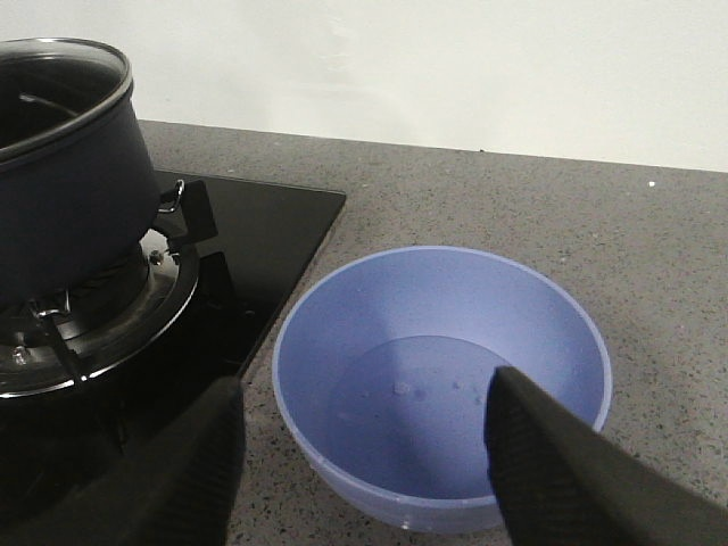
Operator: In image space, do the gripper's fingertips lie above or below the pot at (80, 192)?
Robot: Below.
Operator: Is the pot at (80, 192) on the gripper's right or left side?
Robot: Left.
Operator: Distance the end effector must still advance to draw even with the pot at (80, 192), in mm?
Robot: 181 millimeters.
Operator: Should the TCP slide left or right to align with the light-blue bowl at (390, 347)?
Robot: Right.
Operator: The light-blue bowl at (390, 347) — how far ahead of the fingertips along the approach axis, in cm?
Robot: 18.5 centimeters.
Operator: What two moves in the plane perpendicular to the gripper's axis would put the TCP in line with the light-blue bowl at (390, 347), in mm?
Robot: Right by 15 millimeters / down by 89 millimeters.
